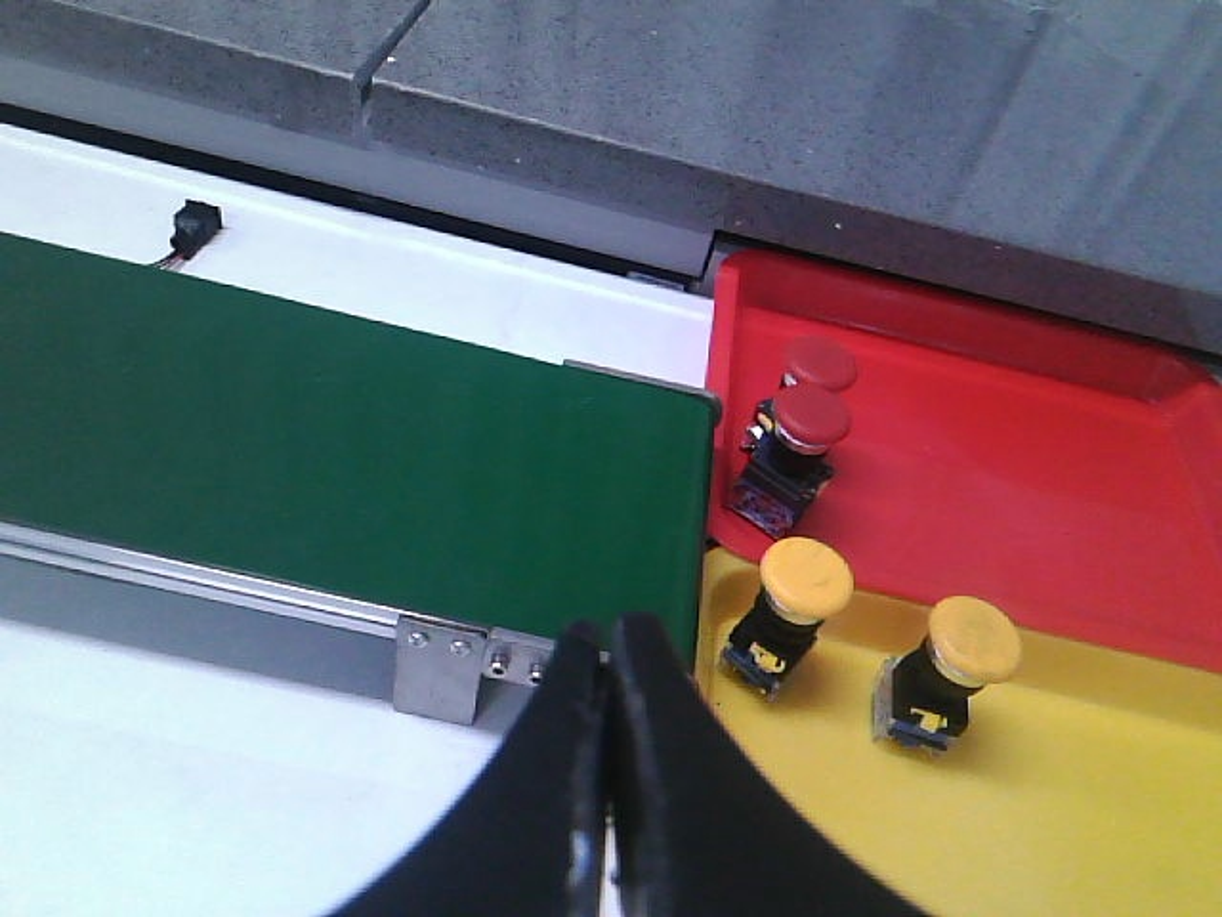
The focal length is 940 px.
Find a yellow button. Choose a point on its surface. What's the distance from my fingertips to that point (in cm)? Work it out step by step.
Where the fingertips would meet: pixel (628, 694), depth ≈ 11.7 cm
Yellow button: pixel (804, 574), depth ≈ 38.0 cm
Forward = object depth − fingertip depth = 38.0 − 11.7 = 26.3 cm
Right of the fingertips ≈ 7.8 cm
Down from the fingertips ≈ 2.4 cm
Distance = √(forward² + right² + down²) = √(26.3² + 7.8² + 2.4²) = 27.5 cm
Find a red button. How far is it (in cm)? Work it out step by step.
Position in the image: (816, 362)
Edge pixels: (785, 363), (854, 363)
Apparent span = 854 − 785 = 69 px
Actual span ≈ 3.6 cm
Depth = focal length × actual span ÷ apparent span = 940 × 3.6 ÷ 69 = 49.0 cm
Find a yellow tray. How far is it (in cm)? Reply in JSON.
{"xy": [1075, 803], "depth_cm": 41.4}
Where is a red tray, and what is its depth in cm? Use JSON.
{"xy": [1028, 463], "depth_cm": 56.0}
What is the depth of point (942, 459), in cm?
55.0
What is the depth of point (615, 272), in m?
0.629
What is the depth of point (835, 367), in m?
0.468
